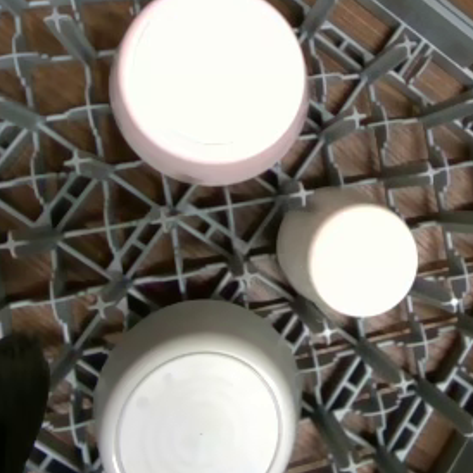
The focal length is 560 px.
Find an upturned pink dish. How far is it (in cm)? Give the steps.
Pixel: (209, 78)
Edges: (109, 84), (308, 84)
Span in the image = 308 − 109 = 199 px
Actual span ≈ 10.5 cm
Distance from the camera = focal length × actual span ÷ span in the image = 560 × 10.5 ÷ 199 = 29.5 cm
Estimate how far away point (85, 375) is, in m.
0.351
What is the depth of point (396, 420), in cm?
38.8
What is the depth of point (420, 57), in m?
0.413
